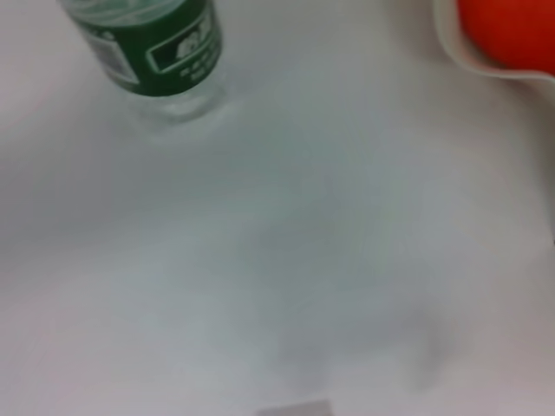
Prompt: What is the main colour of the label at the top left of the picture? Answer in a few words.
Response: Dark green

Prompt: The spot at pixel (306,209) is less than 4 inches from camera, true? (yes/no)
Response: No.

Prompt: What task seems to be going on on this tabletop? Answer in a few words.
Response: Possibly picking up tabletop items

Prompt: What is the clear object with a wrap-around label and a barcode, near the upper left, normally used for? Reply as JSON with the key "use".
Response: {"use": "holding a drink"}

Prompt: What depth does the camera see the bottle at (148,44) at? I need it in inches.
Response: 8.1

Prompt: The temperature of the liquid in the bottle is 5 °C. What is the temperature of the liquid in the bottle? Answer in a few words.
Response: 5 °C

